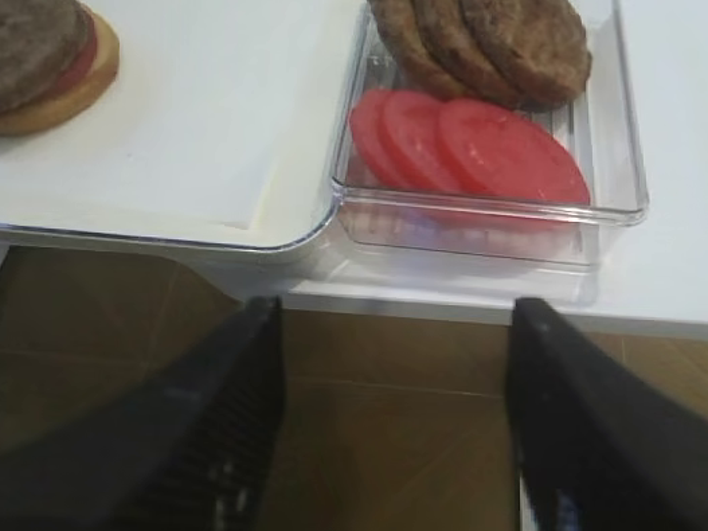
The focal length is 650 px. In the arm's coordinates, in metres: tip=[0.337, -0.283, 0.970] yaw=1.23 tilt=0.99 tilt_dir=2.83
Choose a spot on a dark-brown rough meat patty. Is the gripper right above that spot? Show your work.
Dark-brown rough meat patty: at (15, 41)
Where the gripper would land: (411, 510)
Error right in the picture ~ -0.197 m
Error up in the picture ~ 0.211 m
Picture right, in the arm's axes = (cos(yaw), sin(yaw)) = (cos(1.23), sin(1.23)) = (0.334, 0.942)
Picture up, in the arm's axes = (-sin(yaw), cos(yaw)) = (-0.942, 0.334)
Move = error right * picture right + error up * picture up = -0.197 * (0.334, 0.942) + 0.211 * (-0.942, 0.334) = (-0.265, -0.115) m
Goal = tip + move = (0.337, -0.283) + (-0.265, -0.115) = (0.072, -0.398) m
Length of the move = sqrt((-0.265)**2 + (-0.115)**2) = 0.289 m
Lined up (within 0.02 m)? 0.289 >= 0.02, so no
